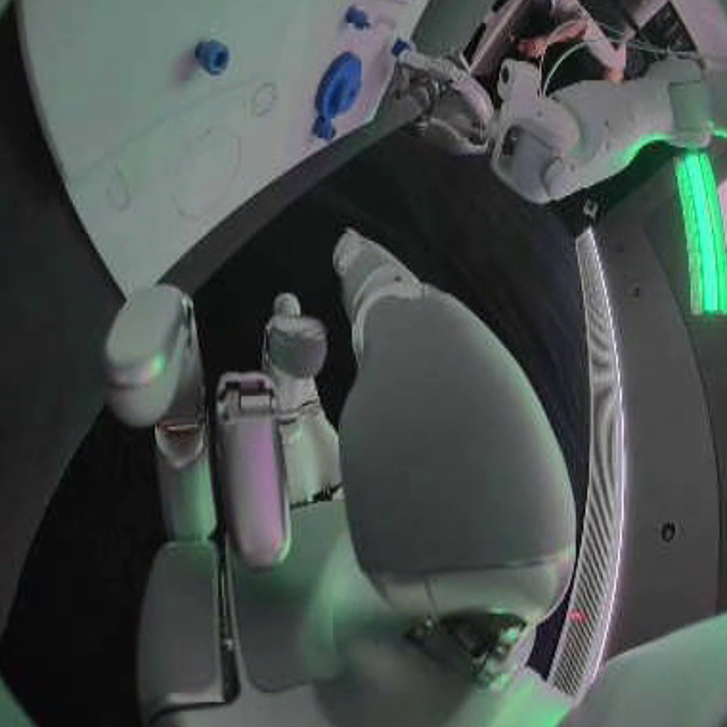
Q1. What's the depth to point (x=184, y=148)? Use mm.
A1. 116 millimeters

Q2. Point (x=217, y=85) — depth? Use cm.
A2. 10 centimeters

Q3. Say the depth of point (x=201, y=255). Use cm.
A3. 22 centimeters

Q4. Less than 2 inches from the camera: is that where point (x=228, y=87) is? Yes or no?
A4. No

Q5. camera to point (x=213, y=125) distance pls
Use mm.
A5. 125 millimeters

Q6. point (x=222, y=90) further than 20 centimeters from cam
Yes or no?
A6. No

